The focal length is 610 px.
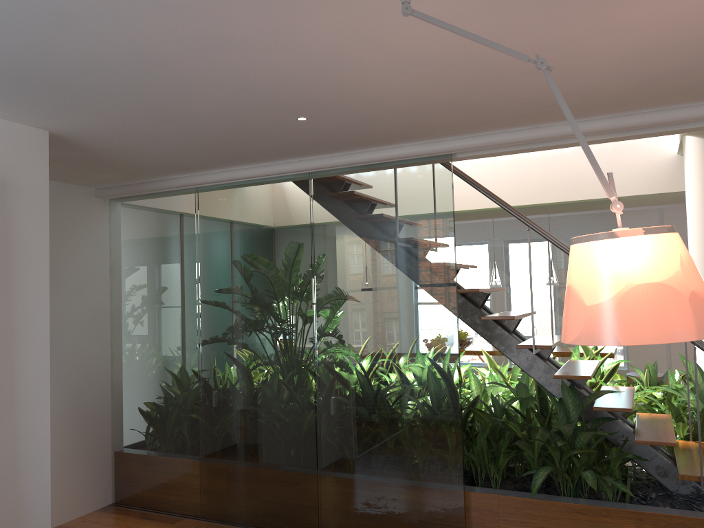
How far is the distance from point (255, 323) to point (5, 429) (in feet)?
5.26

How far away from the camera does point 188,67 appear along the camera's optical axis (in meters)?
2.21

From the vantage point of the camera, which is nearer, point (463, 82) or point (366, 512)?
point (463, 82)

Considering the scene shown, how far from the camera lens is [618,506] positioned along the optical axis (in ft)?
10.3

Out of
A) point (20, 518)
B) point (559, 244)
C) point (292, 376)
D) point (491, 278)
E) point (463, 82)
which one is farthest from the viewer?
point (491, 278)

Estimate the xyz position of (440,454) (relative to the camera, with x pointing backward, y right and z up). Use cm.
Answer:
(-343, 50, -107)

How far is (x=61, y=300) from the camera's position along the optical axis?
4229 mm

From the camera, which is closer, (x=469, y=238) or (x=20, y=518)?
(x=20, y=518)

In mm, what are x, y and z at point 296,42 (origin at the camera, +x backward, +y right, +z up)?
(-2024, -184, 736)

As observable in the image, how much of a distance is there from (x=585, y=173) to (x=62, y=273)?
4284 mm

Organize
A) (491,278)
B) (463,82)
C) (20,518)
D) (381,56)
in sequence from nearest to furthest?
(381,56), (463,82), (20,518), (491,278)

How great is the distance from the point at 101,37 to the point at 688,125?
2671 millimetres

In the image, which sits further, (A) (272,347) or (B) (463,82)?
(A) (272,347)

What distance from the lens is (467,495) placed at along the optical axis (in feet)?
11.2

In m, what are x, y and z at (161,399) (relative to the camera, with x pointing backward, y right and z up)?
(-4.36, -1.37, -0.97)

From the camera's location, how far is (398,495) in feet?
11.6

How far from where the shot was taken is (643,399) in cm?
454

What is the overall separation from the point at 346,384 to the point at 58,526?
7.36ft

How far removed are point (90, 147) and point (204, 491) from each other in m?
2.36

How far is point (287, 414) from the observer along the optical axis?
3867 millimetres

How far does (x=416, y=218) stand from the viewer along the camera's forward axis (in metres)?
3.53

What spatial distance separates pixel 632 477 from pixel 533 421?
0.66m

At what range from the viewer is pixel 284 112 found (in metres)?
2.79
